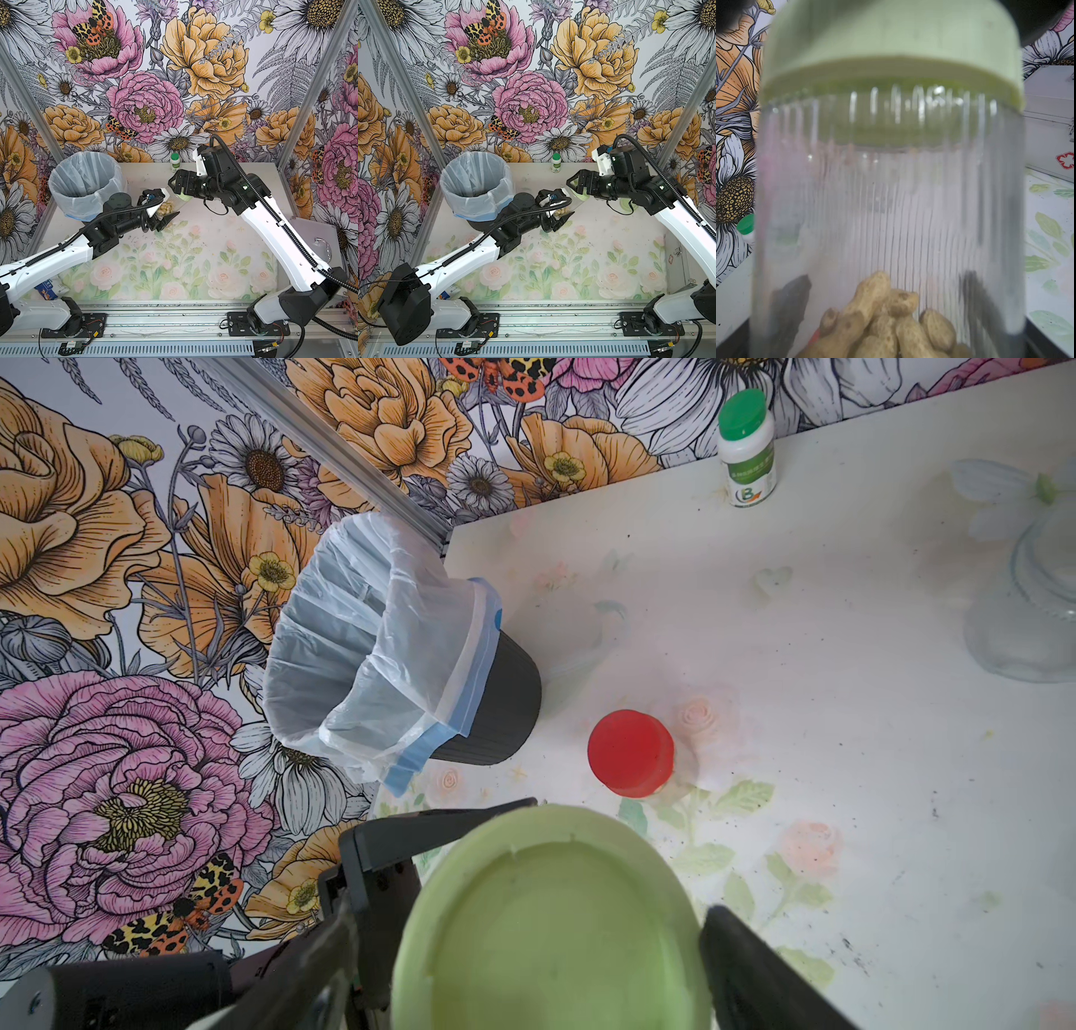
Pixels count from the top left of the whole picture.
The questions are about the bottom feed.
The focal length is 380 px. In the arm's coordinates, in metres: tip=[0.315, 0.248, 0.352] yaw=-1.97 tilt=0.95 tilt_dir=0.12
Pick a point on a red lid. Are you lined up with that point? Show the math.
Red lid: at (631, 750)
Spot straight below the gripper: (530, 924)
Offset right in the image ≈ -0.049 m, after correcting for the viewing angle (in raw pixels, the point is right of the landing spot)
Offset up in the image ≈ 0.089 m
Image right, in the arm's axes = (cos(yaw), sin(yaw)) = (cos(-1.97), sin(-1.97)) = (-0.389, -0.921)
Image up, in the arm's axes = (-sin(yaw), cos(yaw)) = (0.921, -0.389)
Move = offset right × image right + offset up × image up = -0.049 × (-0.389, -0.921) + 0.089 × (0.921, -0.389) = (0.101, 0.011) m
New position = tip + move = (0.315, 0.248) + (0.101, 0.011) = (0.416, 0.259) m
Distance to move = √(0.101² + 0.011²) = 0.102 m
Lined up (within 0.02 m)? 0.102 ≥ 0.02, so no
